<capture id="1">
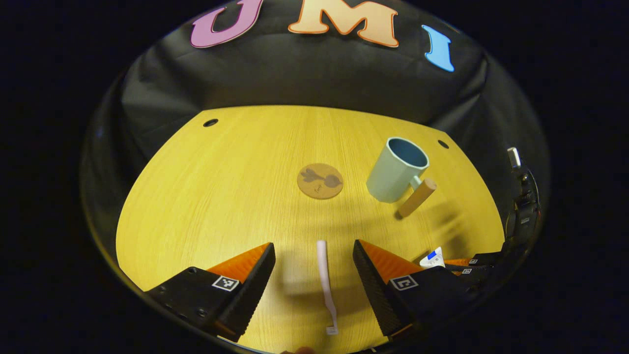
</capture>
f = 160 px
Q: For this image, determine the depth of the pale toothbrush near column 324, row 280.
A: 6.3 inches
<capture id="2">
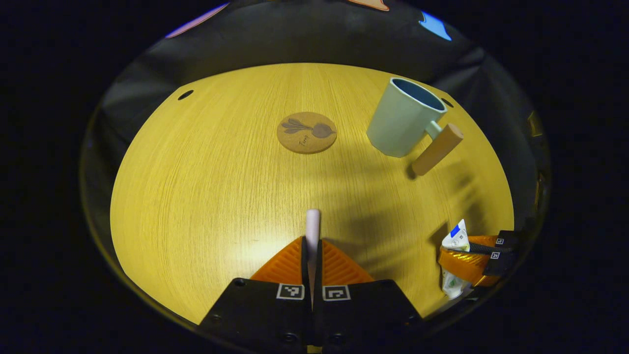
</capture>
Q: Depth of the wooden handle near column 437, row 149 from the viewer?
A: 4.6 inches
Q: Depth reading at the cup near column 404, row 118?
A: 5.4 inches
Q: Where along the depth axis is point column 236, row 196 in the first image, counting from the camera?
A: 9.3 inches
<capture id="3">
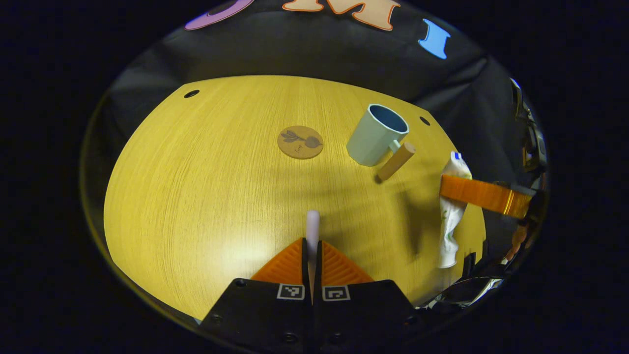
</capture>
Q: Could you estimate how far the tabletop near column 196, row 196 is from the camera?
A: 7.2 inches
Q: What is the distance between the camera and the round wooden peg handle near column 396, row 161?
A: 7.7 inches
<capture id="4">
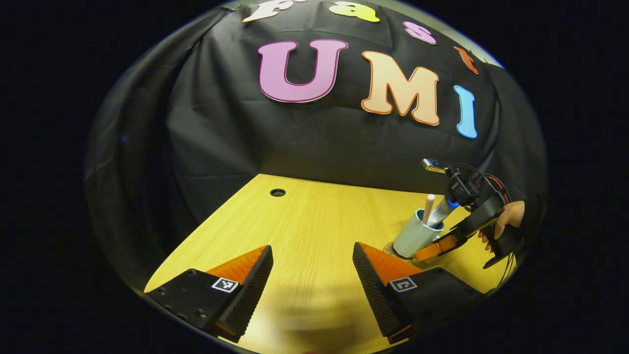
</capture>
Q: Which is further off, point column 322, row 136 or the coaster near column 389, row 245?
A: point column 322, row 136
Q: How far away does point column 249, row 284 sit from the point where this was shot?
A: 2.9 inches
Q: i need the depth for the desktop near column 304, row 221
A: 15.3 inches
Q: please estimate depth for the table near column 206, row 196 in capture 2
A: 6.1 inches
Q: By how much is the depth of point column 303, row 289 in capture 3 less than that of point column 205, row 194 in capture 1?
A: 6.4 inches
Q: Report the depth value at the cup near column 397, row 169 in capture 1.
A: 8.0 inches
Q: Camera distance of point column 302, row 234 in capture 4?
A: 13.5 inches
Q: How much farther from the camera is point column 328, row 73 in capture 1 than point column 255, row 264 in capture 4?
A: 10.9 inches
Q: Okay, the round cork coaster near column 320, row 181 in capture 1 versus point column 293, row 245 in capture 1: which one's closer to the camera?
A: point column 293, row 245 in capture 1
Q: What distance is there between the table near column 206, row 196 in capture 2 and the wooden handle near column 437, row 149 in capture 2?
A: 10.2 inches
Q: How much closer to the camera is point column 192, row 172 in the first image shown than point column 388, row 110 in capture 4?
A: 7.3 inches
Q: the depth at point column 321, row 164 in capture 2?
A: 7.2 inches
